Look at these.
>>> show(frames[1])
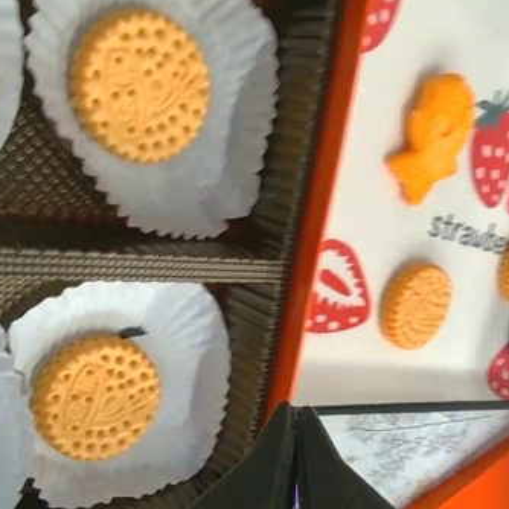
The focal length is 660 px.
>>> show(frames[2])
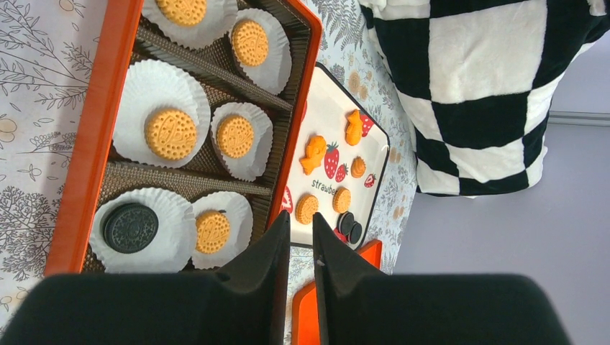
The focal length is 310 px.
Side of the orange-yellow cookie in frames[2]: left.
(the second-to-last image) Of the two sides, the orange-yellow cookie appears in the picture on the left.
